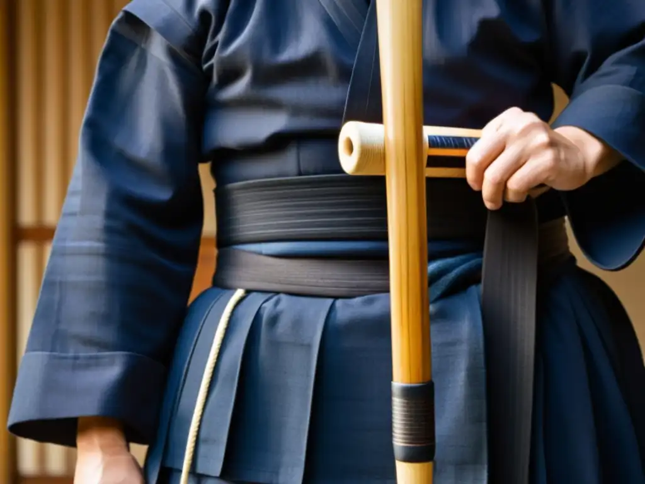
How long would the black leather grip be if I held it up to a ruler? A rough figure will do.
0.1 meters.
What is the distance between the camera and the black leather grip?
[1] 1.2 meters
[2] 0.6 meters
[1]
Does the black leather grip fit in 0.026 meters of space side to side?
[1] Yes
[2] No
[2]
